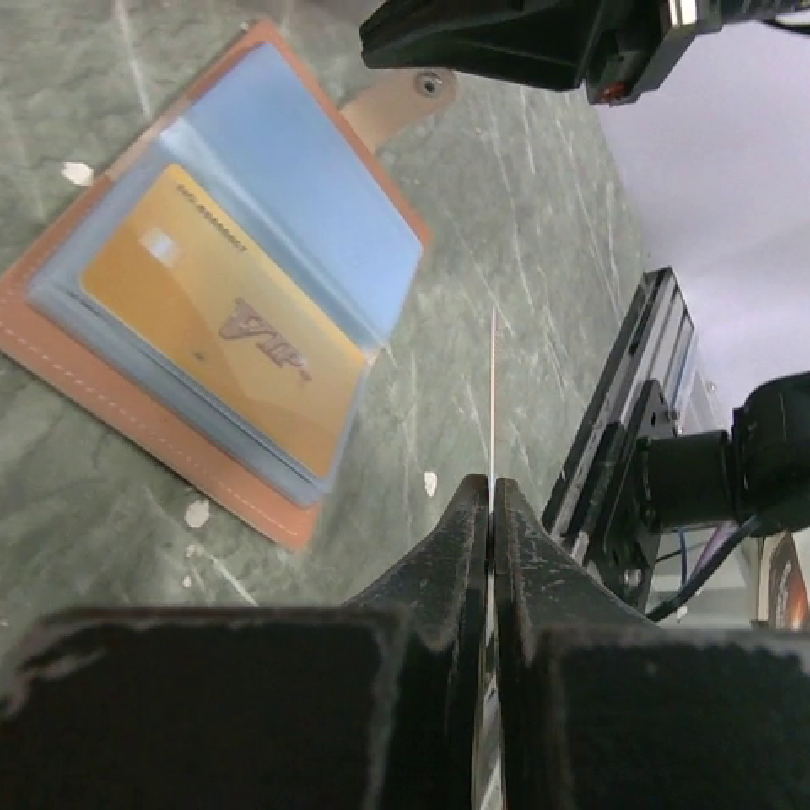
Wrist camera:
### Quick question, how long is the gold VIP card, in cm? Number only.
8.5

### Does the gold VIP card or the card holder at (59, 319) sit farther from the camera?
gold VIP card

